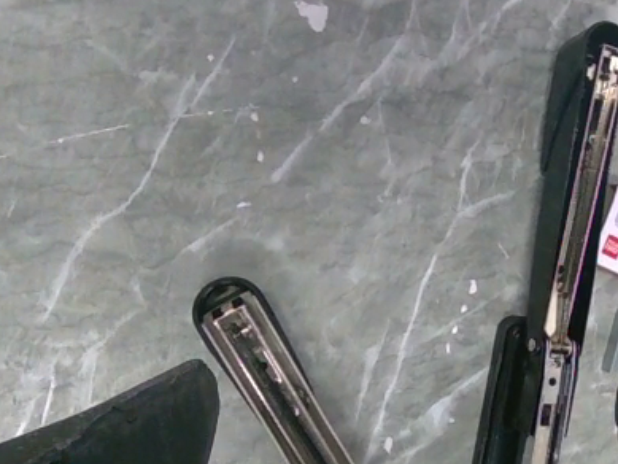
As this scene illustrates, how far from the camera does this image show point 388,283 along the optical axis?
0.305 meters

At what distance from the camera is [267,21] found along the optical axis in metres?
0.291

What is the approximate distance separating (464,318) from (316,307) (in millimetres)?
69

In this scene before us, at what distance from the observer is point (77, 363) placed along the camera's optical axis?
0.948ft

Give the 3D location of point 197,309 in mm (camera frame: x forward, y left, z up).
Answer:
(269, 40, -29)

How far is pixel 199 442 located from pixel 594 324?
0.243m

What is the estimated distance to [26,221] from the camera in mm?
283

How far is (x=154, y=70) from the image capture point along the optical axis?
0.939ft

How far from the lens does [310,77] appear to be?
295 mm

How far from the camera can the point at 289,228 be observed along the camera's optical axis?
0.297 m

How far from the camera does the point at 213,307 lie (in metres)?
0.269

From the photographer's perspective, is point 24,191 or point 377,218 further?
point 377,218

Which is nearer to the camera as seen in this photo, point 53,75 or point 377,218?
point 53,75

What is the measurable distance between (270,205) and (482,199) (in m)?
0.095

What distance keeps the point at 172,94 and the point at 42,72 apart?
0.149 feet

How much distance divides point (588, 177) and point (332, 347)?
0.443 ft

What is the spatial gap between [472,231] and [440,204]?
2.0cm

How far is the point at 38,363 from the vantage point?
28.7 cm

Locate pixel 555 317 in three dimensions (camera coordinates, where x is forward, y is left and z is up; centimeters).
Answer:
(28.9, -10.9, -3.7)

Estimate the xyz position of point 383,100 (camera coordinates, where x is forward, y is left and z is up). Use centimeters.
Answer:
(30.0, -3.3, 5.6)
